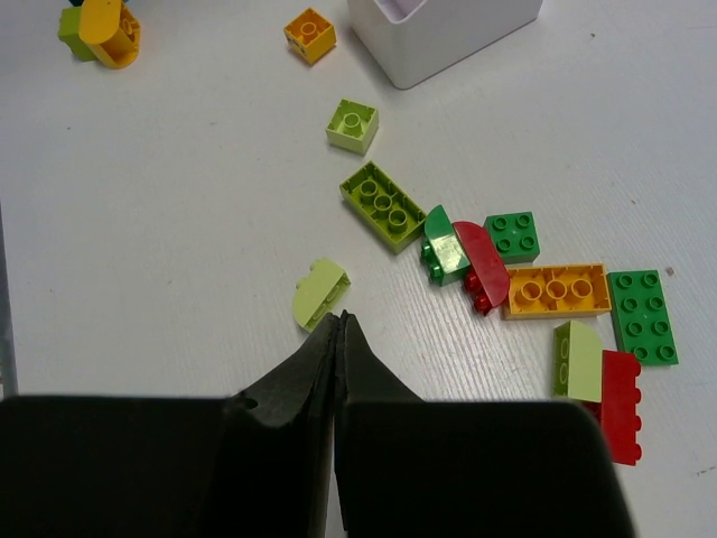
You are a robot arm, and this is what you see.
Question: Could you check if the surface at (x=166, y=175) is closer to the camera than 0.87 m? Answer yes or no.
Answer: Yes

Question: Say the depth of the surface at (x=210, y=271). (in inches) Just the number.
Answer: 13.5

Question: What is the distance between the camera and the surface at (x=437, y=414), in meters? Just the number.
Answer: 0.034

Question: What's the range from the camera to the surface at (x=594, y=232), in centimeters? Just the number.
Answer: 31.6

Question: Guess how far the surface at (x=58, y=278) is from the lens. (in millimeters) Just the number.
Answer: 358

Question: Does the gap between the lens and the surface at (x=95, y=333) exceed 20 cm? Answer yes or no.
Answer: Yes

